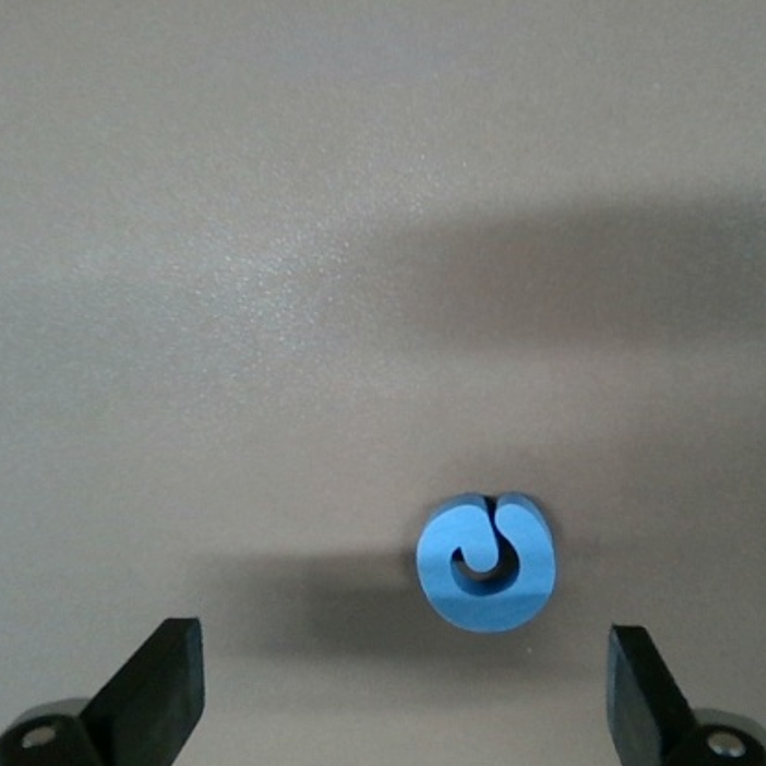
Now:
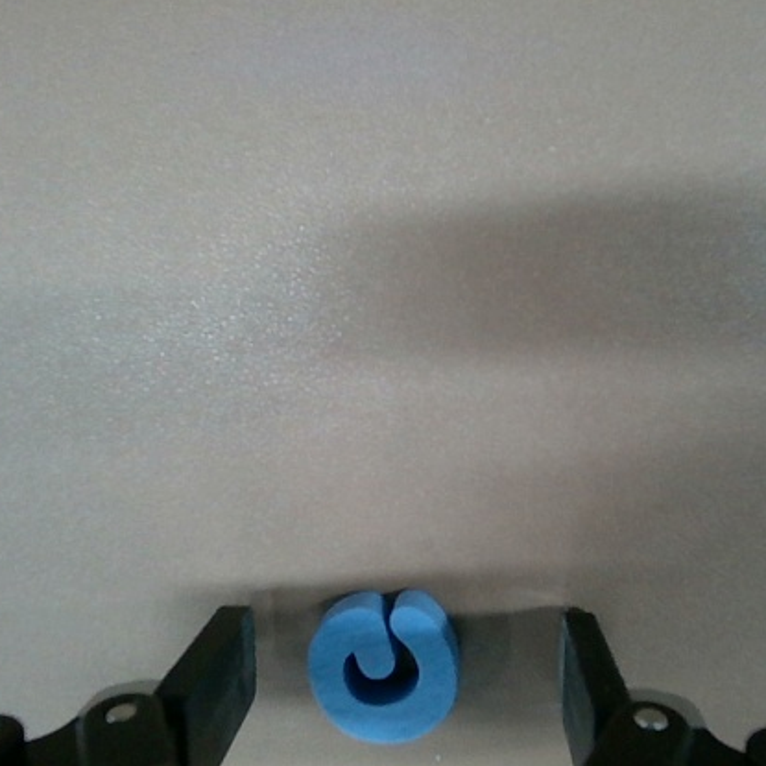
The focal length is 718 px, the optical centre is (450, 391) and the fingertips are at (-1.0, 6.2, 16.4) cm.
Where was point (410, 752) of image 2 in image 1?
[504, 649]
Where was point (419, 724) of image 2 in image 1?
[519, 614]
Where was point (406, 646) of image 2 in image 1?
[509, 541]
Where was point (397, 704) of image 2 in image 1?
[499, 595]
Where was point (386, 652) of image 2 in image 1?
[491, 546]
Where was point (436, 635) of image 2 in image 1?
[537, 530]
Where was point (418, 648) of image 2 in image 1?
[519, 543]
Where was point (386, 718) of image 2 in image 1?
[488, 609]
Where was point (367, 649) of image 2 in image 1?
[473, 543]
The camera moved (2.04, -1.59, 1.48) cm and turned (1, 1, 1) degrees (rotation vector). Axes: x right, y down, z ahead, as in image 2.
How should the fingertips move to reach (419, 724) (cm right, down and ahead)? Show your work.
Match in image 1: (519, 614)
Lens distortion: small
With the camera's turn undone = (519, 614) rotated by (-1, -1, -1) degrees = (511, 626)
Shift in y = 626 - 724 = -98 px
Pixels from centre = 626 - 391 = 235 px
Depth = (focal length * move down - pixels from centre * move ahead) / shift = (718 * (-1.59) - 235 * 1.48) / (-98) = (-1141.62 - 347.8) / (-98) = -1489.42 / (-98) = 15.2 cm
Right of the camera = (x - centre x) * depth / focal length = (419 - 450) * 15.2 / 718 = -0.7 cm
Down from the camera = (y - centre y) * depth / focal length = (724 - 391) * 15.2 / 718 = 7.0 cm
Offset = (right, down, depth) - fingertips = (-0.7, 7.0, 15.2) - (-1.0, 6.2, 16.4) = (0.3, 0.8, -1.2) cm
If I closed now, would that point be between the fingertips? yes
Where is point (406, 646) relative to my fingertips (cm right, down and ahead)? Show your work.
Match in image 1: (509, 541)
Lens distortion: small
With the camera's turn undone = (509, 541) rotated by (-1, -1, -1) degrees = (499, 553)
Shift in x = 499 - 406 = 93 px
Pixels from centre = 499 - 450 = 49 px
Depth = (focal length * move right - pixels from centre * move ahead) / shift = (718 * 2.04 - 49 * 1.48) / 93 = (1464.72 - 72.52) / 93 = 1392.2 / 93 = 15.0 cm
Right of the camera = (x - centre x) * depth / focal length = (406 - 450) * 15.0 / 718 = -0.9 cm
Down from the camera = (y - centre y) * depth / focal length = (646 - 391) * 15.0 / 718 = 5.3 cm
Offset = (right, down, depth) - fingertips = (-0.9, 5.3, 15.0) - (-1.0, 6.2, 16.4) = (0.1, -0.9, -1.4) cm
If I closed now, would that point be between the fingertips? maybe
